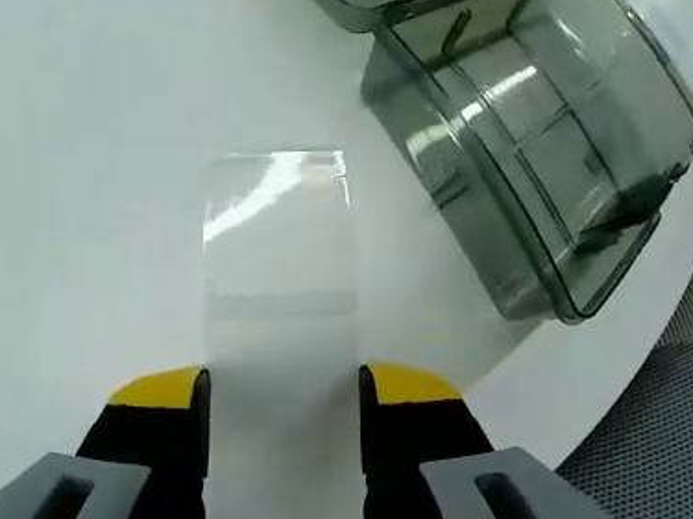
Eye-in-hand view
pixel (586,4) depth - 15.5 cm.
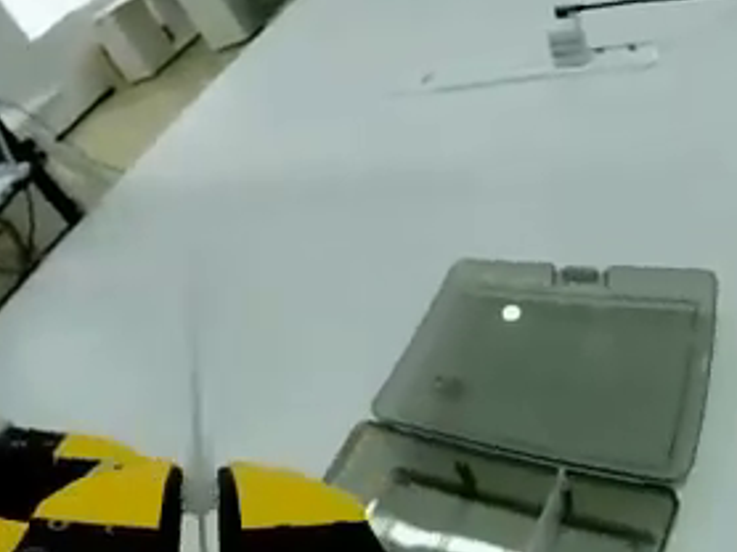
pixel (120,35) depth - 414.3 cm.
